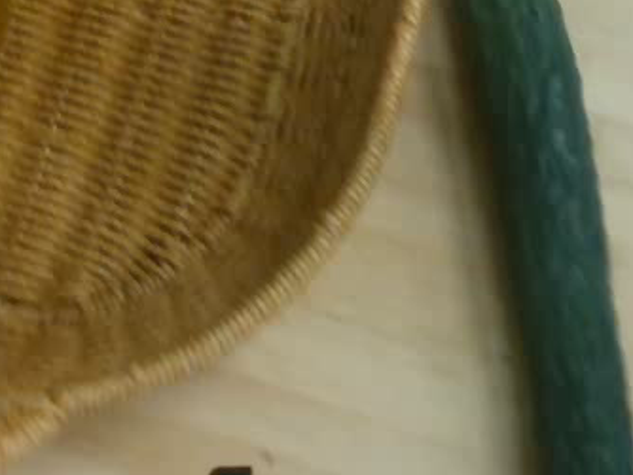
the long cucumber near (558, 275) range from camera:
40.8cm
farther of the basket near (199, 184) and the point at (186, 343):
the basket near (199, 184)
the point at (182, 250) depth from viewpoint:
43.6cm
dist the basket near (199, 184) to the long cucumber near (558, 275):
14.0cm
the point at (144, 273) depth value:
43.4cm
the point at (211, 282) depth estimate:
43.1cm
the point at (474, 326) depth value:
43.7cm
